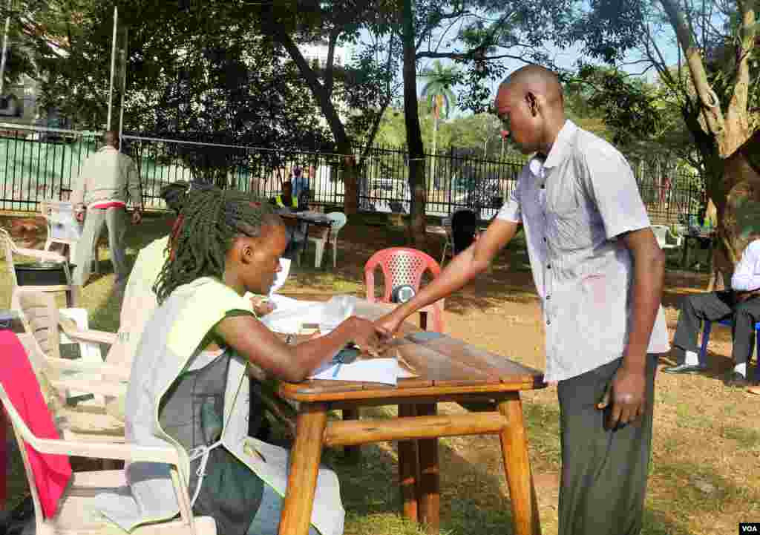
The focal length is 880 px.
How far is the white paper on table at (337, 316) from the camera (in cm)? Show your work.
Opposite edges: (319, 323), (355, 297)
True size ≈ 19.2 cm
Apparent size = √((355 - 319)² + (323 - 297)²) = 44 px
Distance = focal length × true size / apparent size = 880 × 19.2 / 44 = 384.0 cm
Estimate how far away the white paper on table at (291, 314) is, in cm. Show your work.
Opposite edges: (261, 318), (319, 327)
True size ≈ 25.4 cm
Apparent size = √((319 - 261)² + (327 - 318)²) = 59 px
Distance = focal length × true size / apparent size = 880 × 25.4 / 59 = 378.8 cm
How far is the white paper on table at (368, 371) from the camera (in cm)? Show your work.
Opposite edges: (318, 371), (412, 375)
True size ≈ 29.6 cm
Apparent size = √((412 - 318)² + (375 - 371)²) = 94 px
Distance = focal length × true size / apparent size = 880 × 29.6 / 94 = 277.1 cm
